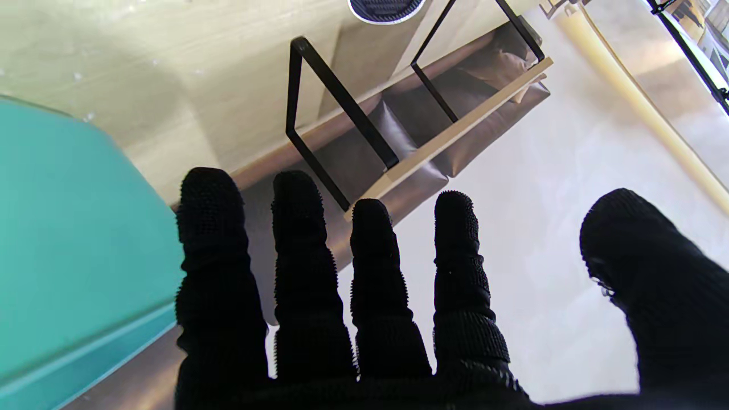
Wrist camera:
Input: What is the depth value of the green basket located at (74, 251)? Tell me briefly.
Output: About 0.135 m.
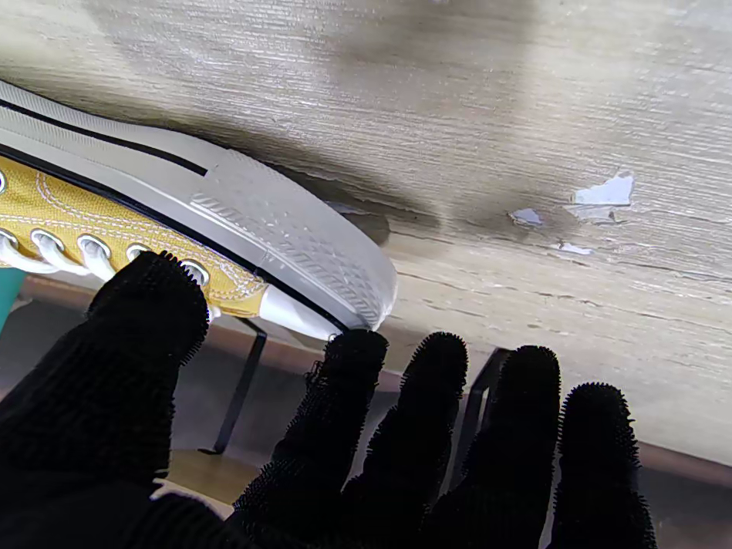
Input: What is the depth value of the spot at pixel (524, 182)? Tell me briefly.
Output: About 0.122 m.
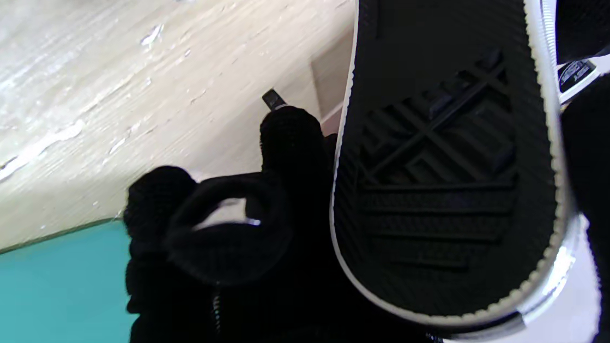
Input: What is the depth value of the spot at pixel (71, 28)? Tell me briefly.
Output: About 0.126 m.
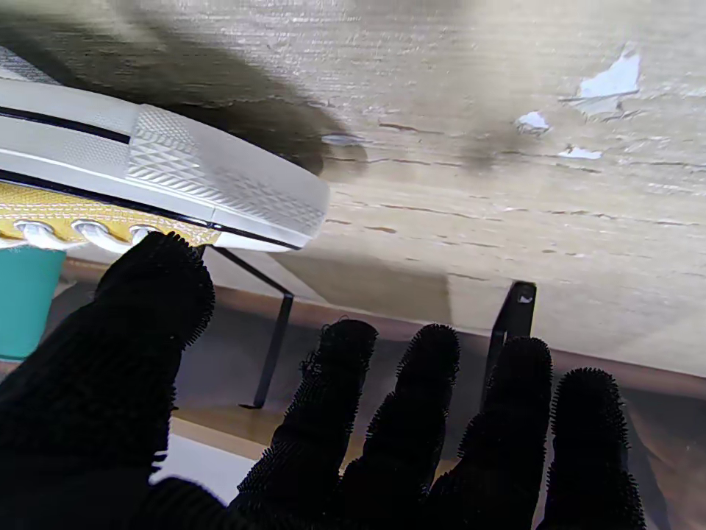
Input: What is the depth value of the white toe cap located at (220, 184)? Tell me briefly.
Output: About 0.133 m.
